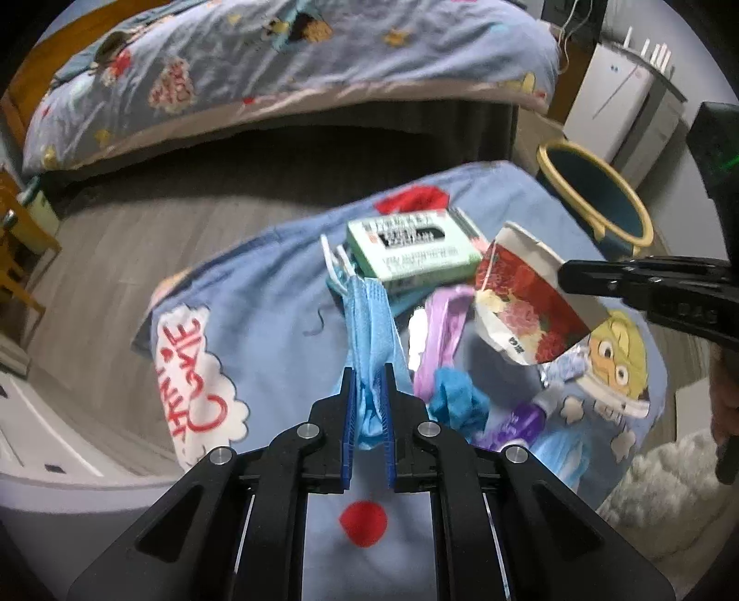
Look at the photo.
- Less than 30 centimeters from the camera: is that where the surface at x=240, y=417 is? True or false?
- True
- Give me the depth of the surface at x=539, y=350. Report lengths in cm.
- Maybe 16.6 centimeters.
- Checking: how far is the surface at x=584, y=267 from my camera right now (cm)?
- Depth: 12.8 centimeters.
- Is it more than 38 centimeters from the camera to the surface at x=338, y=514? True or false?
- False
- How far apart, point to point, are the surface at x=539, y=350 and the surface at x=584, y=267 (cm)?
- About 6.5 centimeters, straight-line.
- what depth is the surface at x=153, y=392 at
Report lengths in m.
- The surface at x=153, y=392 sits about 0.404 meters away.
